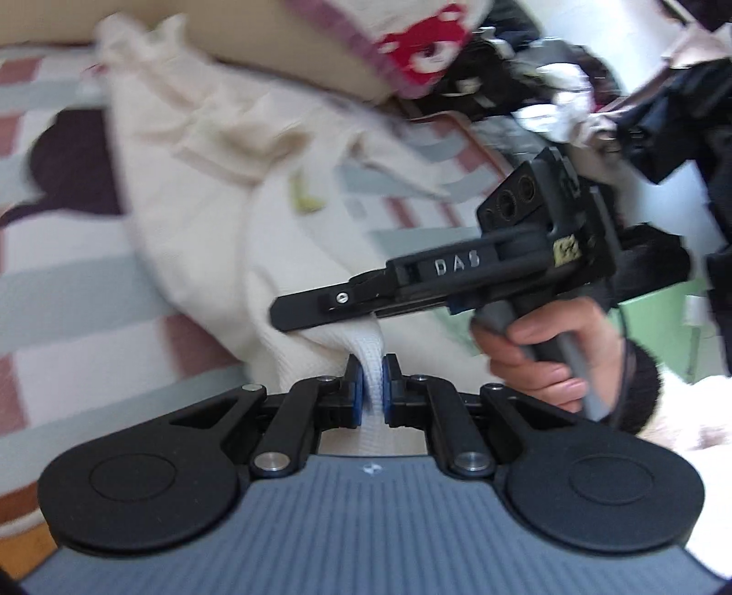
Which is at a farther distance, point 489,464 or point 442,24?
point 442,24

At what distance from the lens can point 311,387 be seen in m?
0.099

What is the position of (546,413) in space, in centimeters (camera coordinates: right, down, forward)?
(4.7, 3.1, 7.9)

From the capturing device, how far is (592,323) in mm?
196

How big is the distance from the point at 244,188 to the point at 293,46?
0.351 metres

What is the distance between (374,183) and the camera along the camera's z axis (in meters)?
0.629

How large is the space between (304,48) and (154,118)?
34.1 centimetres

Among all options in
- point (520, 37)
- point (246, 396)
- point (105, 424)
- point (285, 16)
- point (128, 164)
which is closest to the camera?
point (246, 396)

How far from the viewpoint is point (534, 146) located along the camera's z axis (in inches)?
28.85

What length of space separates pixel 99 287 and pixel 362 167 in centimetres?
51.9

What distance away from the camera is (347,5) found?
417 millimetres

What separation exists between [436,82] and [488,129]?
0.634ft

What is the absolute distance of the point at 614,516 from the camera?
0.039m

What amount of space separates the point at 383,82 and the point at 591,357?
73.4 cm

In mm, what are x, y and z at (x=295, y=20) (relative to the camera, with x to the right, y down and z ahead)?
(-124, -475, 430)

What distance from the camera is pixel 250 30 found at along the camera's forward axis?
415 mm

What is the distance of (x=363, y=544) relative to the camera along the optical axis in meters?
0.042

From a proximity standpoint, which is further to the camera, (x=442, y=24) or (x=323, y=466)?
(x=442, y=24)

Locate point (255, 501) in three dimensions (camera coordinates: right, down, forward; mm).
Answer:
(-20, 36, 51)

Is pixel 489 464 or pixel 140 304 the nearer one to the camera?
pixel 489 464

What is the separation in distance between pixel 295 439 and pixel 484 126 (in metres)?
0.915

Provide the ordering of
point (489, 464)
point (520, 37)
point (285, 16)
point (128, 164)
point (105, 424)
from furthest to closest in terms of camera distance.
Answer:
point (520, 37) → point (285, 16) → point (128, 164) → point (105, 424) → point (489, 464)

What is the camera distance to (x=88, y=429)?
0.560ft
